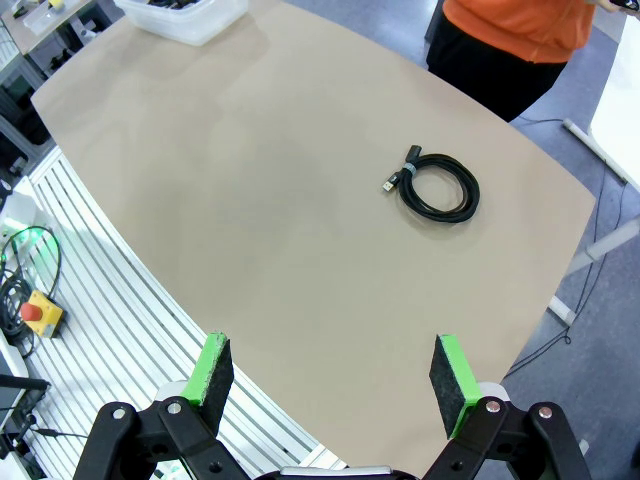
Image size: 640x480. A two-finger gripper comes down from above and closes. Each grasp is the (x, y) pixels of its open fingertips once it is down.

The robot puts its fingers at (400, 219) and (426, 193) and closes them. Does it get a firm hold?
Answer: Yes

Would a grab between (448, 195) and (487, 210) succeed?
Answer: Yes

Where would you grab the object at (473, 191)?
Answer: [[396, 165], [420, 179]]

